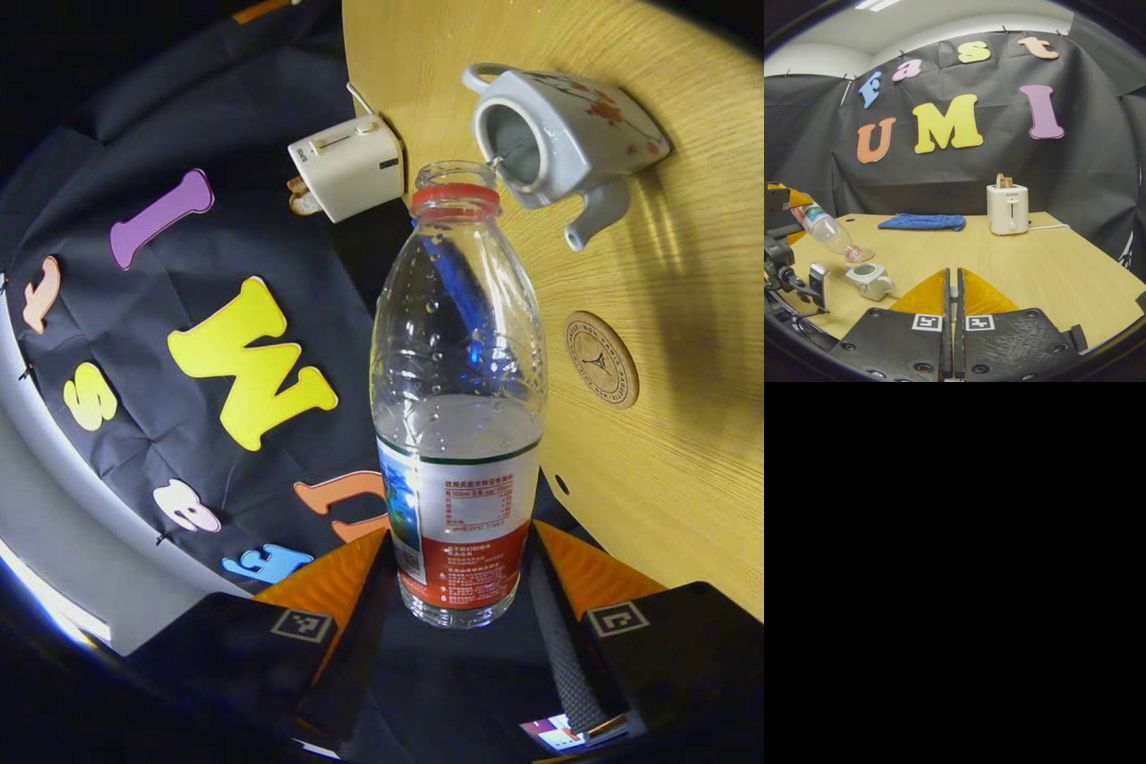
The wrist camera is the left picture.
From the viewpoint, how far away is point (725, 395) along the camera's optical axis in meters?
0.122

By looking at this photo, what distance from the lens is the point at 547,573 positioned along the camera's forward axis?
8.8cm

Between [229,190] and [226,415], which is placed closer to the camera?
[229,190]

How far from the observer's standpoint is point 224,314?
626 millimetres

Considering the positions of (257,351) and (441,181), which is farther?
(257,351)

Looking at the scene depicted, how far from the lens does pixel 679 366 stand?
15.9 cm

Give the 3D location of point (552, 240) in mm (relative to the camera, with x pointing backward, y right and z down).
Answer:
(-236, 135, -139)

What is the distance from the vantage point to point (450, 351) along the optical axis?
3.51 inches

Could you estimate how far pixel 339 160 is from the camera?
1.092 ft

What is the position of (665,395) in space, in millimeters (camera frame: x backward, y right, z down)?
(-188, 209, 10)

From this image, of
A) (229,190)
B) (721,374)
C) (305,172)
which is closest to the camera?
(721,374)

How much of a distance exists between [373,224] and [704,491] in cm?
64.1

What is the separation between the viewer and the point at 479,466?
0.088 m

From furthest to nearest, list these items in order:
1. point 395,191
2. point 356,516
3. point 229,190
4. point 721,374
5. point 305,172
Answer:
point 356,516, point 229,190, point 395,191, point 305,172, point 721,374

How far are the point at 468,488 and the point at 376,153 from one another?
17.07 inches

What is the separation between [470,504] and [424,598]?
62 mm

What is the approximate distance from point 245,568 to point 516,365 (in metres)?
1.242

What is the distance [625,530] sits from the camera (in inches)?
14.83

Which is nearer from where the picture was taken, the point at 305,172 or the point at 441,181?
the point at 441,181

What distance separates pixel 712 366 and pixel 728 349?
0.073 ft

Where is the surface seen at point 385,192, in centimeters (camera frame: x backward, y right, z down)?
(-44.2, -1.4, -32.3)

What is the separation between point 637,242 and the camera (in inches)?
5.62

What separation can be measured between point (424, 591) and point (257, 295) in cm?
62.7
